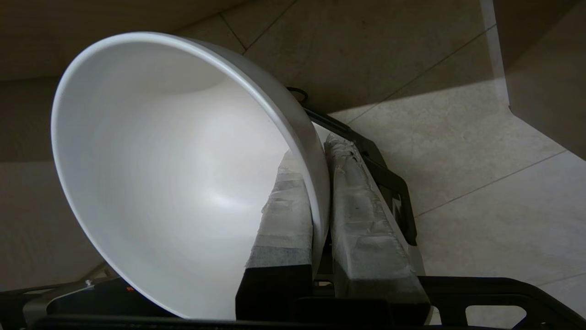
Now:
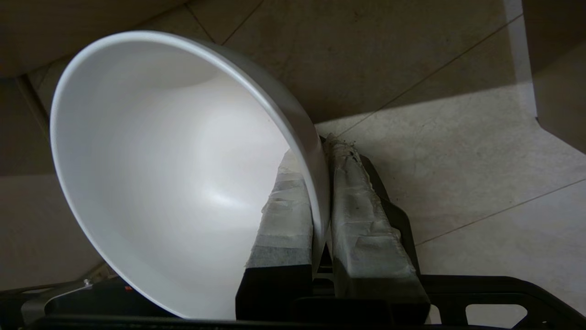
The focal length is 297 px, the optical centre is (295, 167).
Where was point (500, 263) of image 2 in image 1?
[484, 231]
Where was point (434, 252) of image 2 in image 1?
[428, 224]
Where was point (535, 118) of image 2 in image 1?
[508, 106]
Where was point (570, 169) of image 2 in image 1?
[538, 149]
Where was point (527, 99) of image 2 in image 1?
[502, 91]
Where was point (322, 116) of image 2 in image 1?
[335, 106]
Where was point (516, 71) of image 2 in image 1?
[493, 68]
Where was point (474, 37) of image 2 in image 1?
[459, 41]
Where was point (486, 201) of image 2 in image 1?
[471, 177]
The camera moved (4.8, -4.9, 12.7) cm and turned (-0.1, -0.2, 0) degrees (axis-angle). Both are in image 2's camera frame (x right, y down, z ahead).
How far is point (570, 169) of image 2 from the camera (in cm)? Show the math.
Match in image 1: (538, 149)
Lens distortion: small
With the camera's turn undone = (538, 149) rotated by (0.1, 0.2, 0) degrees = (540, 148)
Shift in x = 540 − 570 = -30 px
Pixels from centre = 540 − 295 = 245 px
Depth = (focal length × move right − pixels from centre × move ahead) / shift = (297 × 4.8 − 245 × 12.7) / (-30) = (1425.6 − 3111.5) / (-30) = -1685.9 / (-30) = 56.2 cm
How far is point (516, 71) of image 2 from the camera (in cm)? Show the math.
Match in image 1: (493, 68)
Lens distortion: small
With the camera's turn undone = (493, 68) rotated by (0.1, 0.2, 0) degrees = (495, 67)
Shift in x = 495 − 516 = -21 px
Pixels from centre = 495 − 295 = 200 px
Depth = (focal length × move right − pixels from centre × move ahead) / shift = (297 × 4.8 − 200 × 12.7) / (-21) = (1425.6 − 2540) / (-21) = -1114.4 / (-21) = 53.1 cm
